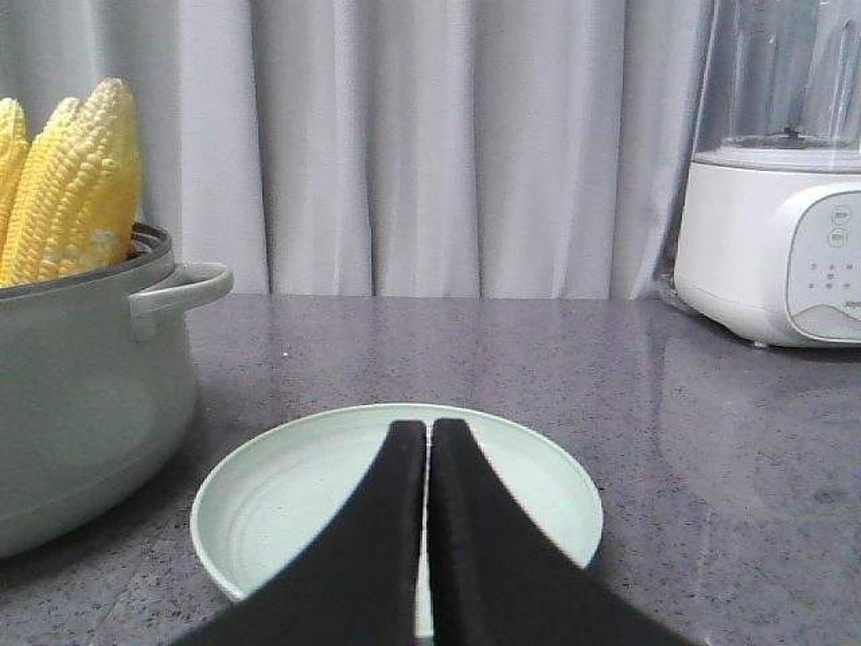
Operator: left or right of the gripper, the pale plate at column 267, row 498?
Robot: left
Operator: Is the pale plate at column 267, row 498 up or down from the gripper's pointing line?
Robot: down
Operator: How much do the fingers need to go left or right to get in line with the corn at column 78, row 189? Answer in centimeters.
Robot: 16.3 to the left
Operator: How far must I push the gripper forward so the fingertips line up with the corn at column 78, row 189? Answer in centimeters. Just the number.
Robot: 21.3
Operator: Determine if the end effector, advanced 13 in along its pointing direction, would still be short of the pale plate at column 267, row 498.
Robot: Nope.
